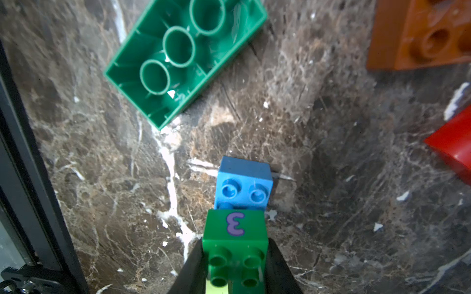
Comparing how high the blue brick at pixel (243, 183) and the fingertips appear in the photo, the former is higher.
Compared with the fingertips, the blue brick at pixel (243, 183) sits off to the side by 0.5 cm right.
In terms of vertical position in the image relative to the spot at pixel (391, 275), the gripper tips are further up.
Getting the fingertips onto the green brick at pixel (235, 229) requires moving 0.1 cm right, 2.0 cm up and 0.6 cm back.
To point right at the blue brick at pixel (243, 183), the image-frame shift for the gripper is up.
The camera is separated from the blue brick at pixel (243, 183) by 9.2 cm.
